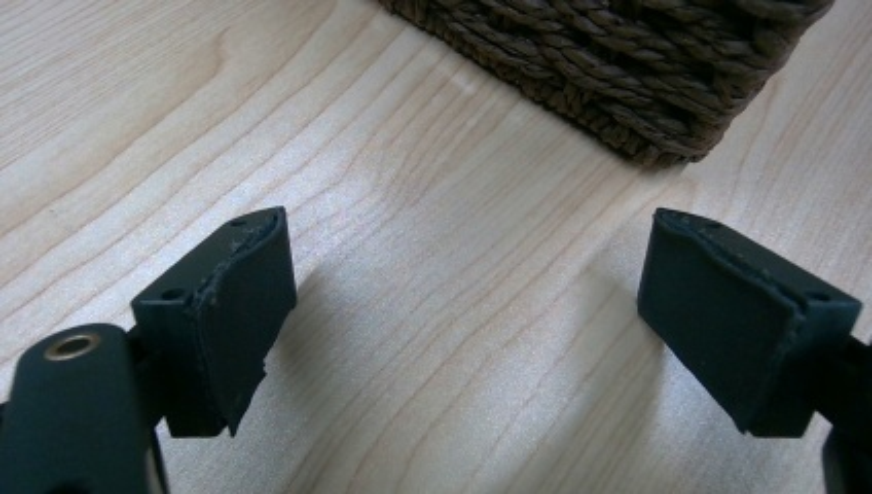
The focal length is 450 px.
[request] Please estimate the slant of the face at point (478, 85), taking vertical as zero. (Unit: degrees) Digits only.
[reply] 90
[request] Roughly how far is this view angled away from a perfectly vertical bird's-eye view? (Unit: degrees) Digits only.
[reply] 24
